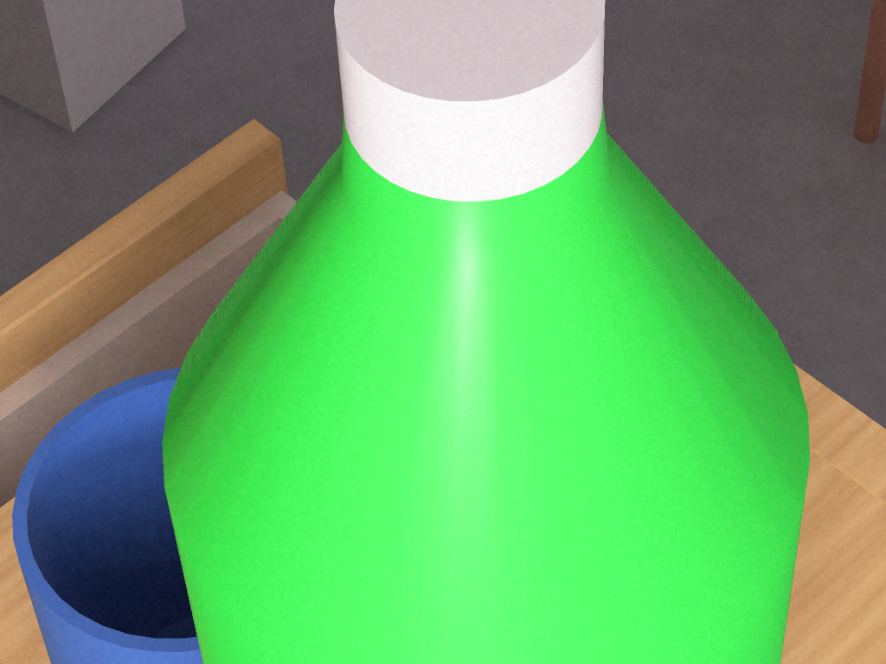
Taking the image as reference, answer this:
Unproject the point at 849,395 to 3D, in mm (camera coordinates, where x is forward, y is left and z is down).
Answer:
(2417, -412, 65)

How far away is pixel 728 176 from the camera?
102.79 inches

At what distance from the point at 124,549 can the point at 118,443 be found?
0.121 feet

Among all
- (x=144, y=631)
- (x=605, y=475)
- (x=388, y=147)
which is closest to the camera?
(x=388, y=147)

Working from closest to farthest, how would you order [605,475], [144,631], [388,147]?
[388,147]
[605,475]
[144,631]

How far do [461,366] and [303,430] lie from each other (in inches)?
0.97

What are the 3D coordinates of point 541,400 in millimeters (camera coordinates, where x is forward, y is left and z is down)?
(281, -12, 8)

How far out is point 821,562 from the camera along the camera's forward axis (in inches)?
23.00

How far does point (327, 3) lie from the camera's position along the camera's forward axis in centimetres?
280.7

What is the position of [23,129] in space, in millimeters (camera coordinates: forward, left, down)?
(2694, 474, -229)

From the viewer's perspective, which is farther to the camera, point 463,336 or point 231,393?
point 231,393

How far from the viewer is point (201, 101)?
2.712 metres

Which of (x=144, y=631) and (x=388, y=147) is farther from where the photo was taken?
(x=144, y=631)

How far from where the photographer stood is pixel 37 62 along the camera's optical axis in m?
2.623

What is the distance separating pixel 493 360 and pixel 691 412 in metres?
0.030

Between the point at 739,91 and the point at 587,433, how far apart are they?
96.27 inches

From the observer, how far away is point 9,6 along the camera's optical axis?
2577mm

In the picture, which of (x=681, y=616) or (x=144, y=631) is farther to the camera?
(x=144, y=631)

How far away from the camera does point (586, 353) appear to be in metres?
0.281

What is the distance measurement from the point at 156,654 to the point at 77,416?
0.202ft

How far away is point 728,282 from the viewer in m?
0.315

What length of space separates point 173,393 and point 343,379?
50 mm

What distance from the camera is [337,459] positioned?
289 millimetres
